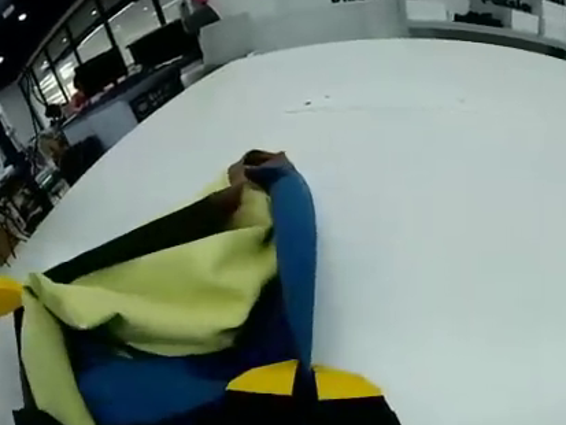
Query: The surface at 56,193 — depth, in mm?
Result: 2893 mm
Query: Where along the depth axis is the surface at 250,391, counting from the camera, in mm?
Result: 79 mm
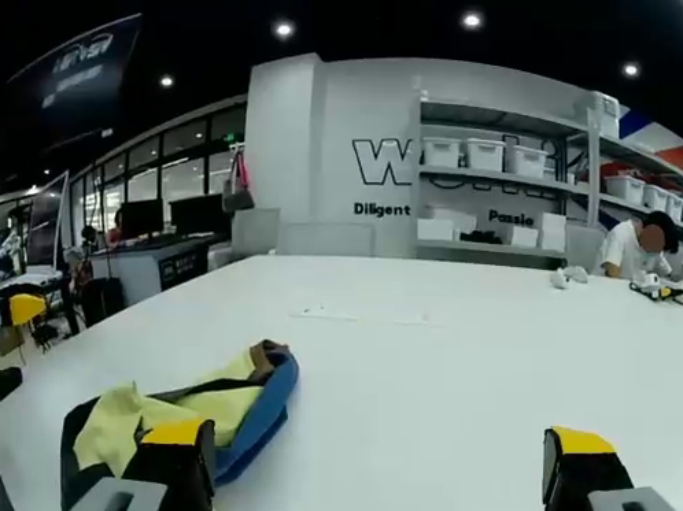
Query: The surface at 428,170 — depth, in mm?
Result: 1982 mm
Query: Where along the depth axis is the surface at 424,226, counting from the camera, in mm?
Result: 2071 mm
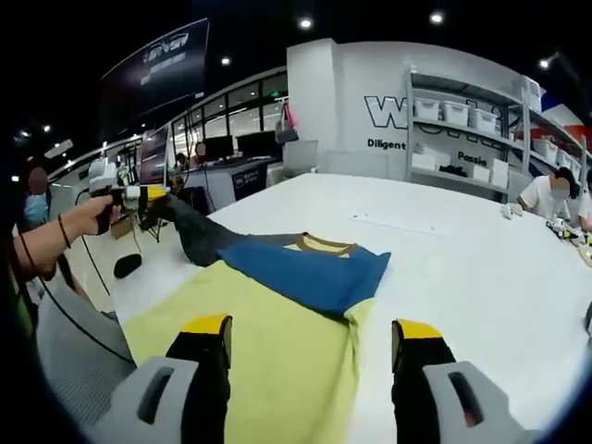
Query: The surface at 355,130 — depth, in mm?
Result: 2399 mm
Query: Where along the depth axis is the surface at 351,187, counting from the camera, in mm?
Result: 866 mm
